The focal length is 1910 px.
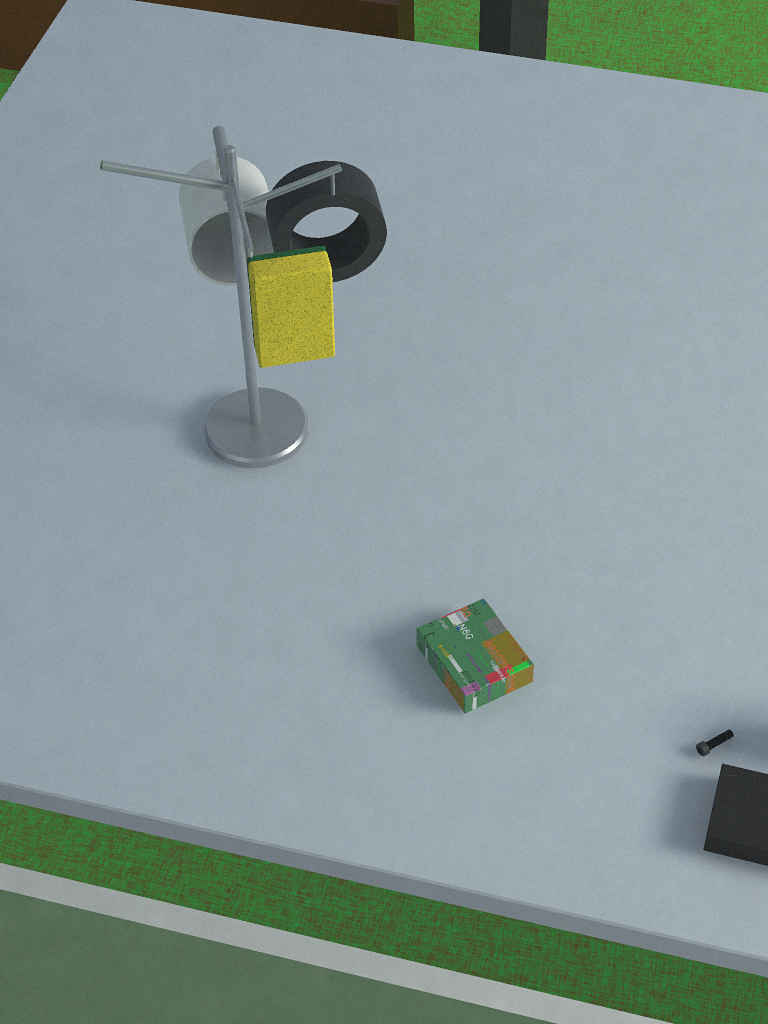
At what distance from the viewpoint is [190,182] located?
169.6 cm

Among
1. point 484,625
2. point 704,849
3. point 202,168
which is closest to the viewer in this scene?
point 704,849

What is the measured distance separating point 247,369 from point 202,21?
74.2 centimetres

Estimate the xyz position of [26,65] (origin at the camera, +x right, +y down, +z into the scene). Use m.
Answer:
(-0.444, -0.555, 2.376)

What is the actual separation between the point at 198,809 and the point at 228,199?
544 millimetres

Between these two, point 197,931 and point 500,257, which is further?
point 500,257

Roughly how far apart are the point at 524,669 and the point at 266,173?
0.79 metres

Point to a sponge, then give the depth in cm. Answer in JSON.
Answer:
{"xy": [292, 306], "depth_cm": 163.9}

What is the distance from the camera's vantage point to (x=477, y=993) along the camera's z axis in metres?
1.30

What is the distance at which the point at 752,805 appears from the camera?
161.9cm

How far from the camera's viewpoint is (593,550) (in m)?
1.84

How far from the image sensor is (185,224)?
72.65 inches

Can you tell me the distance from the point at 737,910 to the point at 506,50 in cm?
199.4

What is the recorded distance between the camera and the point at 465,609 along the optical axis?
175.8 centimetres

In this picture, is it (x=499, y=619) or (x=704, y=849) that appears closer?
(x=704, y=849)

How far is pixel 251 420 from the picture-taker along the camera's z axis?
193.3 cm

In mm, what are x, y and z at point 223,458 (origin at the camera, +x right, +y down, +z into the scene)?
(-161, -54, 1919)

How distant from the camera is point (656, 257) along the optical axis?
2.12 meters
